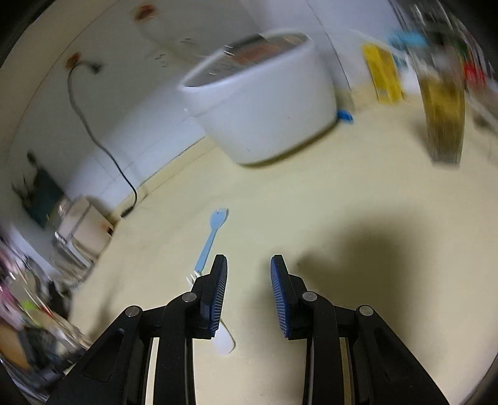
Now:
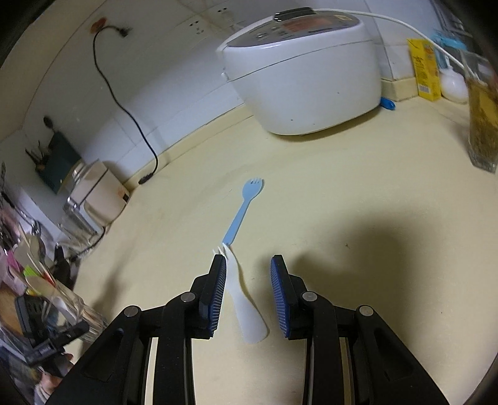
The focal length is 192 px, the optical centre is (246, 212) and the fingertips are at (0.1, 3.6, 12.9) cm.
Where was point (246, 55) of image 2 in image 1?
[200, 93]
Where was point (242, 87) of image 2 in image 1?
[202, 122]
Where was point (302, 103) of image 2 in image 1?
[256, 133]
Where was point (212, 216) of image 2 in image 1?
[185, 245]
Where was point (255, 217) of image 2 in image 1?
[223, 244]
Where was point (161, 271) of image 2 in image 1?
[146, 298]
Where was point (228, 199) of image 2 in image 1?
[199, 228]
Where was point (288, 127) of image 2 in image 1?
[246, 156]
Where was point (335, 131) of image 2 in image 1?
[294, 152]
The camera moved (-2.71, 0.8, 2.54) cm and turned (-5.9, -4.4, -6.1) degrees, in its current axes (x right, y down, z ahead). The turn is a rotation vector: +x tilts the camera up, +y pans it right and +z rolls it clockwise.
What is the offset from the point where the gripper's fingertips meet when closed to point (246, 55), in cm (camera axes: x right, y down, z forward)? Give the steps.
Match in image 1: (200, 93)
Lens distortion: too large to triangulate
Estimated depth ~ 17.8 cm
Right of the camera ~ 0.1 cm
Down from the camera ~ -19.4 cm
From the fingertips = (right, down, depth) - fingertips = (0.1, -19.4, 17.8) - (0.1, 3.6, 12.9) = (0.0, -23.0, 4.9) cm
Is that point where the fingertips would close? no
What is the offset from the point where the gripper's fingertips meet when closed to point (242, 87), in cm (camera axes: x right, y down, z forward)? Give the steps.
Match in image 1: (202, 122)
Lens distortion: too large to triangulate
Estimated depth ~ 25.1 cm
Right of the camera ~ -0.5 cm
Down from the camera ~ -19.4 cm
From the fingertips = (right, down, depth) - fingertips = (-0.5, -19.4, 25.1) - (0.1, 3.6, 12.9) = (-0.6, -23.0, 12.2) cm
Is that point where the fingertips would close? no
